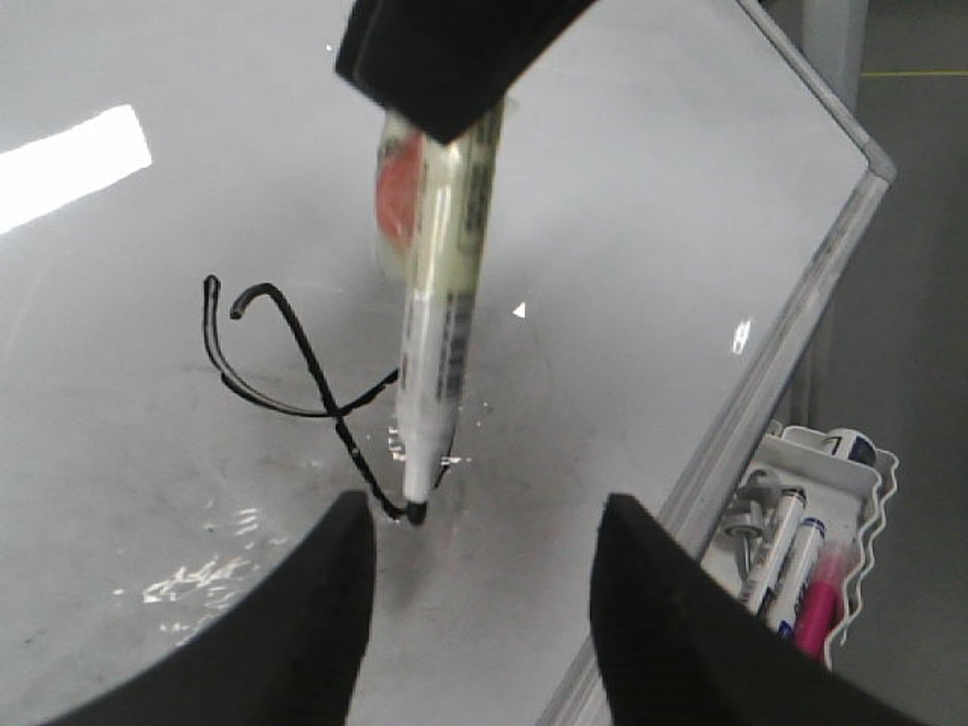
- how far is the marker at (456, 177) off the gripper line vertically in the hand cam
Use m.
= 0.05 up
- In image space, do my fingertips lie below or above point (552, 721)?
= above
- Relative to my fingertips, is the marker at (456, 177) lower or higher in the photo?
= higher
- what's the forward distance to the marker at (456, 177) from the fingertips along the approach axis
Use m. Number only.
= 0.04
